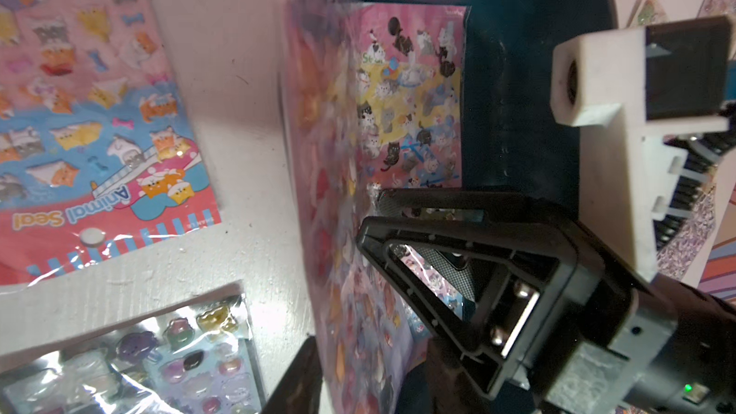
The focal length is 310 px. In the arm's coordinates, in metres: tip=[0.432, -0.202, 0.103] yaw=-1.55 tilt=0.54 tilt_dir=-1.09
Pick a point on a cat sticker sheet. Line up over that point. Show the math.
Cat sticker sheet: pixel (67, 176)
Going straight down, the gripper lands at: (297, 245)
Offset right in the picture ≈ -0.087 m
Offset up in the picture ≈ 0.045 m
Picture right, in the arm's axes = (cos(yaw), sin(yaw)) = (cos(-1.55), sin(-1.55)) = (0.021, -1.000)
Picture up, in the arm's axes = (-sin(yaw), cos(yaw)) = (1.000, 0.021)
Move = offset right * picture right + offset up * picture up = -0.087 * (0.021, -1.000) + 0.045 * (1.000, 0.021) = (0.043, 0.088) m
New position = tip + move = (0.432, -0.202) + (0.043, 0.088) = (0.475, -0.114) m
Length of the move = sqrt(0.043^2 + 0.088^2) = 0.098 m
Lined up before moving (within 0.02 m)? 0.098 >= 0.02, so no
